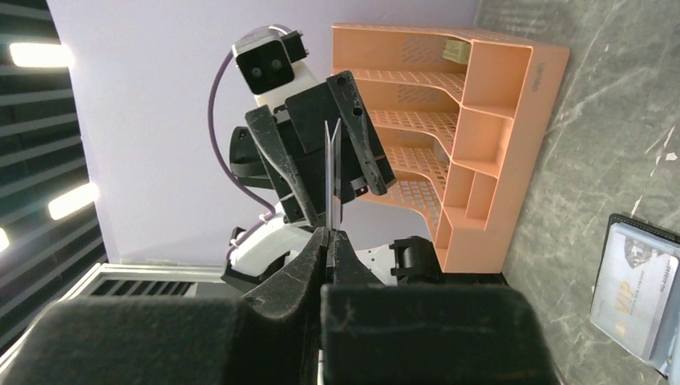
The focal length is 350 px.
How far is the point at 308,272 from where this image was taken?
94 millimetres

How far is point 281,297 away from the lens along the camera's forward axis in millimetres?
77

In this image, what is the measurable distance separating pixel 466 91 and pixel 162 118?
0.68 m

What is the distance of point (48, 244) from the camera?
2769mm

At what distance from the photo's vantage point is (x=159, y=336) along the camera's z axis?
32mm

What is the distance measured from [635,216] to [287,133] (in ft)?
0.98

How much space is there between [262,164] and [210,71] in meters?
0.50

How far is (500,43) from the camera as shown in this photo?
405 mm

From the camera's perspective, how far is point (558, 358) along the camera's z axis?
0.38 meters

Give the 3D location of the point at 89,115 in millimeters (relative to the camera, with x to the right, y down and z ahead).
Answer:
(-603, -178, 808)

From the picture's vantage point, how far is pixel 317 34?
71.1 centimetres

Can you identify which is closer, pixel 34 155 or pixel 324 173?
pixel 324 173

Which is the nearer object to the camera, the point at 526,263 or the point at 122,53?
the point at 526,263

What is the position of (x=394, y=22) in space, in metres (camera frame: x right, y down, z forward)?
(0.096, -0.339, 0.697)

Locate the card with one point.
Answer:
(329, 172)

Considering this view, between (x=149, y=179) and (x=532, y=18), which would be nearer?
(x=532, y=18)

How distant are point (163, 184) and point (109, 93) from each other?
0.780 ft

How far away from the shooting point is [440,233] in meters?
0.56
